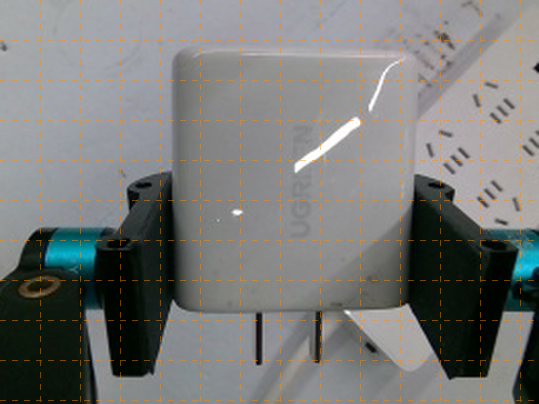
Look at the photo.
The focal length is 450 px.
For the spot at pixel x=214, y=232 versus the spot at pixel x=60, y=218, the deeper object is the spot at pixel x=60, y=218.
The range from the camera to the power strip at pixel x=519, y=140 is 9.9 inches.
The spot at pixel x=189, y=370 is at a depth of 9.1 inches.
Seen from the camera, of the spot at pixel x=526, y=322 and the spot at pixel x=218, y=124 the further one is the spot at pixel x=526, y=322.
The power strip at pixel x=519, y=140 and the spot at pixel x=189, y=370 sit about 8.6 inches from each other.
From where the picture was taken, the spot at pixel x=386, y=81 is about 3.5 inches away.
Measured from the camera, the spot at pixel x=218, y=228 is 3.5 inches away.
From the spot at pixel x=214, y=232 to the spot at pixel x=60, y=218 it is 6.9 inches.
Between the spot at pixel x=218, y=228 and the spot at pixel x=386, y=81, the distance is 1.8 inches.
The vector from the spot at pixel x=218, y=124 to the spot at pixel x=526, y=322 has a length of 10.0 inches.
